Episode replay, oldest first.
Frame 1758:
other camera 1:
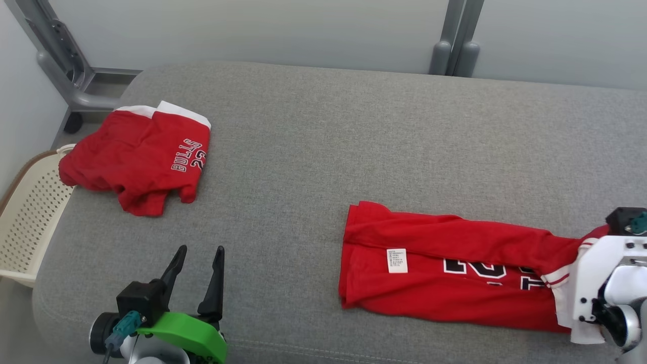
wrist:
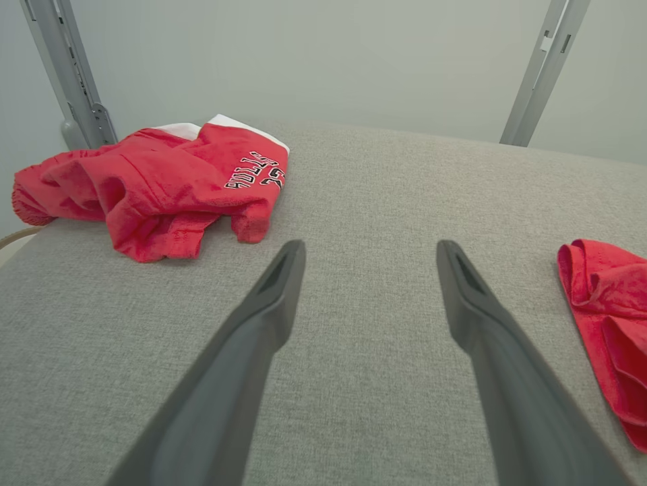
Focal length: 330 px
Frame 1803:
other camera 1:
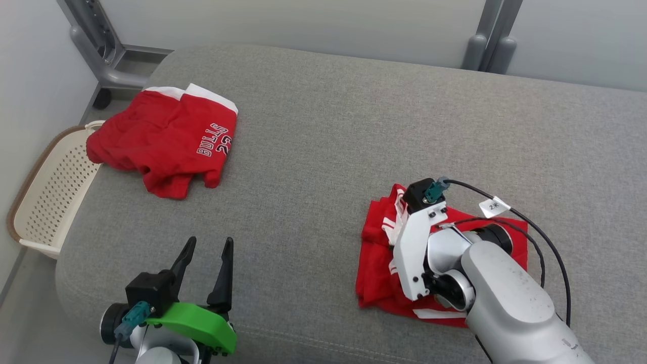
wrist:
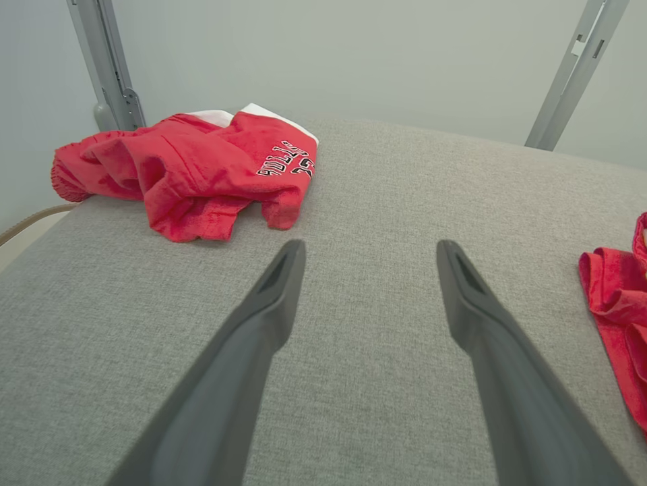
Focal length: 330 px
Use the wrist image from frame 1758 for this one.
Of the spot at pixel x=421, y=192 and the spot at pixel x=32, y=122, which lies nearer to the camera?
Looks like the spot at pixel x=421, y=192.
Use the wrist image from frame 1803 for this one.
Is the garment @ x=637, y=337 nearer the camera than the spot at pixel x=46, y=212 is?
yes
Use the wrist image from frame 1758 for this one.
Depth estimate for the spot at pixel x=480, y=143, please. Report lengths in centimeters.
The camera is 45.0 centimeters from the spot at pixel x=480, y=143.
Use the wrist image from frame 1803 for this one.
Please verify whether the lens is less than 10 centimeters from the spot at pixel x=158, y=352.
no
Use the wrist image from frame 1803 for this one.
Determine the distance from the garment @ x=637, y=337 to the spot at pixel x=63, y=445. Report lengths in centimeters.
Around 33.8 centimeters, point to point.
